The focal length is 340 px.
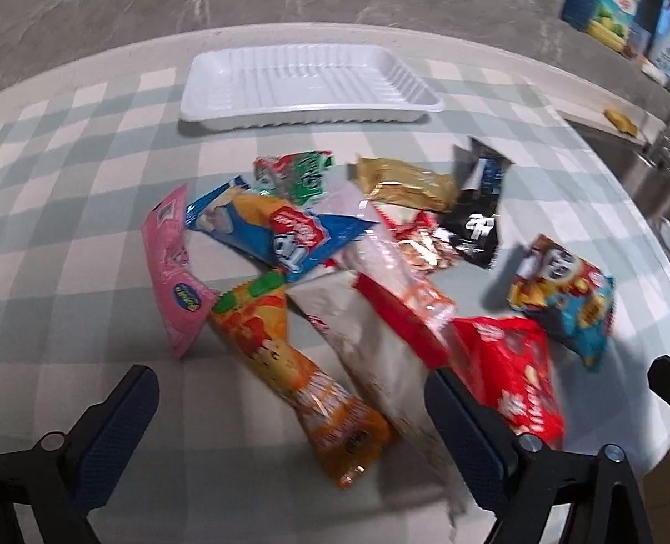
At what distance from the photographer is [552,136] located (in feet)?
1.49

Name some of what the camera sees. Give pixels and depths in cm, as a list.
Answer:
- counter (41, 228): 26.9 cm
- snacks (357, 263): 24.8 cm
- empty tray (307, 110): 37.2 cm

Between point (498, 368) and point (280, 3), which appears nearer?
point (498, 368)

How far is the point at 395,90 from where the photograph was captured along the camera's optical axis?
19.25 inches

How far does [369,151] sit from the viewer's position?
373mm

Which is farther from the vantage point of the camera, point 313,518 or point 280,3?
point 280,3

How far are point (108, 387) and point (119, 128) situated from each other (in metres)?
0.38

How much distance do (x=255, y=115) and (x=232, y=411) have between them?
0.33 m

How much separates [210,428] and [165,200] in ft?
0.64

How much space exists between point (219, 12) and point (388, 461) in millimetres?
707

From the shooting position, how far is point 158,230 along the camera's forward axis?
0.822 ft

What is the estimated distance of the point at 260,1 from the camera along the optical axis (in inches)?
17.75

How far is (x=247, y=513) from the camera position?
16.1 centimetres

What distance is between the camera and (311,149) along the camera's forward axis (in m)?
0.37

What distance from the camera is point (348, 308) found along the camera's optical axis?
225 millimetres

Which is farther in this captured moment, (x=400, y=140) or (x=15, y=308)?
(x=400, y=140)

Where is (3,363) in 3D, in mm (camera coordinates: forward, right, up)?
(180, -278, -78)

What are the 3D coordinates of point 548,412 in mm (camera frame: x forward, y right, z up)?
(179, 143, -89)
